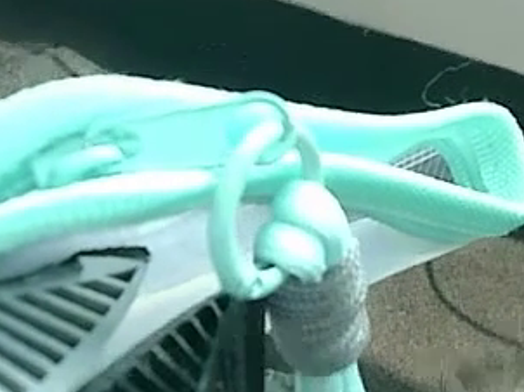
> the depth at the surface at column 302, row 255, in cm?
11.3 cm
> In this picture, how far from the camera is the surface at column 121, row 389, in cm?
9.9 cm
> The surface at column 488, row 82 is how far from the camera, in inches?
16.9 in
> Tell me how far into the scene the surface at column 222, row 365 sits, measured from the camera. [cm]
11.5 cm
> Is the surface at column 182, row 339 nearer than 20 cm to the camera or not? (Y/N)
Y
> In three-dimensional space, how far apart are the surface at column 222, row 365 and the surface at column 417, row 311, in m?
0.249 m
